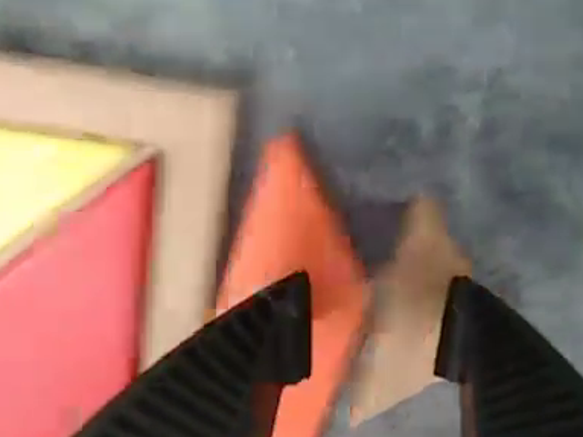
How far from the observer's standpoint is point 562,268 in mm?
125

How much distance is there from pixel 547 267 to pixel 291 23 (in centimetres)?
6.4

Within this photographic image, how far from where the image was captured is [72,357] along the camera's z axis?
12.8cm

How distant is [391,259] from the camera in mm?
127

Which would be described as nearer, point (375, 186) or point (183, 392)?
point (183, 392)

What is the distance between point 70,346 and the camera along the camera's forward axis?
128 mm

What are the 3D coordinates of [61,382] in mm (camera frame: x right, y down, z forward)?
(-41, 29, 131)

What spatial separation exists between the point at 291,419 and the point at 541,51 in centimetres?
8.1

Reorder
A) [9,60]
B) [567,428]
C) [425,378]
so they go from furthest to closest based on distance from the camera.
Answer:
1. [425,378]
2. [9,60]
3. [567,428]

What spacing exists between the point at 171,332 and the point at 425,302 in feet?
0.15

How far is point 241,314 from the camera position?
0.11 meters

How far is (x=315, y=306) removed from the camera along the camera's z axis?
4.92 inches

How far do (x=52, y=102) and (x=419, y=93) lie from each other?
0.195 feet

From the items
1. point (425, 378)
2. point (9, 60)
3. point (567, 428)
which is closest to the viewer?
point (567, 428)

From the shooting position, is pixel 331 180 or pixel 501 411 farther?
pixel 331 180

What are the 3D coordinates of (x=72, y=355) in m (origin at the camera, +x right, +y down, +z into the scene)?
(-0.039, 0.024, 0.128)

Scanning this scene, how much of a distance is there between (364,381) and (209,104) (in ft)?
0.21

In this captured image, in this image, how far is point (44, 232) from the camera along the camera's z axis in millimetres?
121

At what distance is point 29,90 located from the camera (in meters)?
0.11

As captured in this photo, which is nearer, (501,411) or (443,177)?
(501,411)

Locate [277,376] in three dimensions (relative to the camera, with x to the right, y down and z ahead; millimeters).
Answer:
(-2, 25, 112)

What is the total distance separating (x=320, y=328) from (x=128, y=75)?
0.06 meters

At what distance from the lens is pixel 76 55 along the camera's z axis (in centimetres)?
11.7
